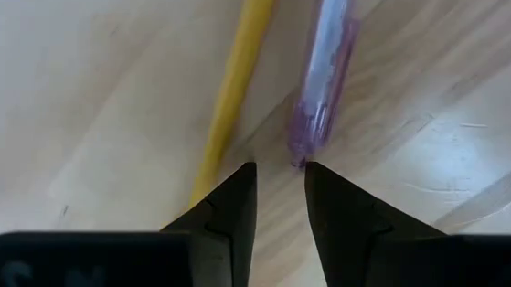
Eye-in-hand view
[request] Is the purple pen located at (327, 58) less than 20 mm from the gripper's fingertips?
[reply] No.
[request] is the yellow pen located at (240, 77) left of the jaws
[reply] Yes.
